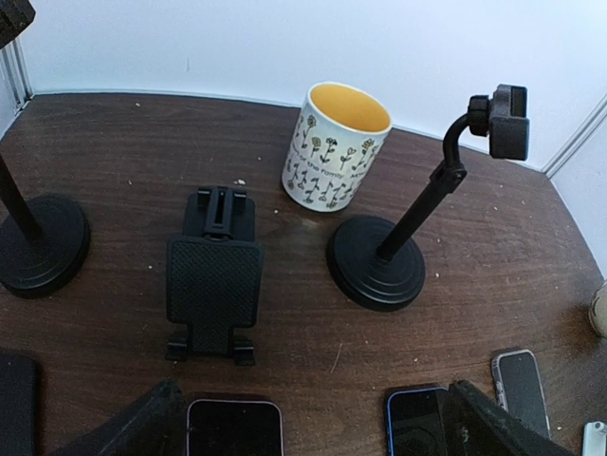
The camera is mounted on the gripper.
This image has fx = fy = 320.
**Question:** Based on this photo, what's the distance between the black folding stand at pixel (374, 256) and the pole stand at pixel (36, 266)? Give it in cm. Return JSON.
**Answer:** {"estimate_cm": 32.8}

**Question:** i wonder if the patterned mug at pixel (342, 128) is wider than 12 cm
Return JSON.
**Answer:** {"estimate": false}

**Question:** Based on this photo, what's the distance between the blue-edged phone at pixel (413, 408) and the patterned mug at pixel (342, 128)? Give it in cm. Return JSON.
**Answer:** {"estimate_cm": 25.5}

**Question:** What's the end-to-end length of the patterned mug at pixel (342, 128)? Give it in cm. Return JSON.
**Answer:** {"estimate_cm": 13.9}

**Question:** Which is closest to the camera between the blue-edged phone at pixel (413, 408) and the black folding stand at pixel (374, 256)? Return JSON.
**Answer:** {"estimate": "blue-edged phone"}

